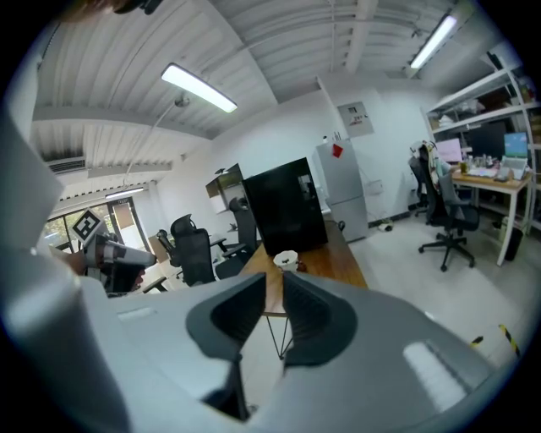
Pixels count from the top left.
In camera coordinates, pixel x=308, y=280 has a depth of 0.09 meters.
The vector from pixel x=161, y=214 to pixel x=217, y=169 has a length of 3.10 meters.
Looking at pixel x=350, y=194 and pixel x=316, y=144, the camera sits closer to pixel x=350, y=194.
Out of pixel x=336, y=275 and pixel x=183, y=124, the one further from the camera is pixel x=183, y=124.
